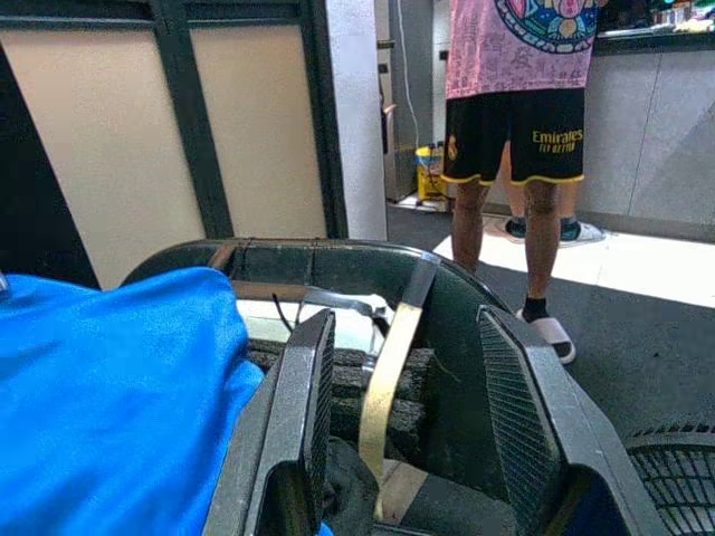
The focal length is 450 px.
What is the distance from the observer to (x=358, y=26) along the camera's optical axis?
41.05 inches

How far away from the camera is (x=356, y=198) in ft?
3.751

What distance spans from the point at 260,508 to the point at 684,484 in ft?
1.359

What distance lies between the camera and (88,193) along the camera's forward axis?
0.713 m

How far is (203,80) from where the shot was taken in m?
0.830

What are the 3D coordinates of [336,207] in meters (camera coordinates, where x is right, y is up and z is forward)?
(-0.058, 0.129, 1.091)

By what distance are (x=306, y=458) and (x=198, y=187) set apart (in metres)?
0.853

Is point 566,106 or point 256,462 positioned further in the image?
point 566,106

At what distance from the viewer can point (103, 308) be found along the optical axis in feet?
0.742

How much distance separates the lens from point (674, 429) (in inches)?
15.00

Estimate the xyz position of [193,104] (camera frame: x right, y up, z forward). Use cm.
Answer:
(-30.2, 28.3, 82.0)

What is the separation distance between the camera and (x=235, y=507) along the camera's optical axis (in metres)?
0.064

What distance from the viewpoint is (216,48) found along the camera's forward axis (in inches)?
32.89

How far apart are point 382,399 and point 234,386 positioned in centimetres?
9.9

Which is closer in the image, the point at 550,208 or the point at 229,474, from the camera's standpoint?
the point at 229,474

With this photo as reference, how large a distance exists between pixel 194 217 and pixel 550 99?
2.645 feet

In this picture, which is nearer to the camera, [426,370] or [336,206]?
[426,370]
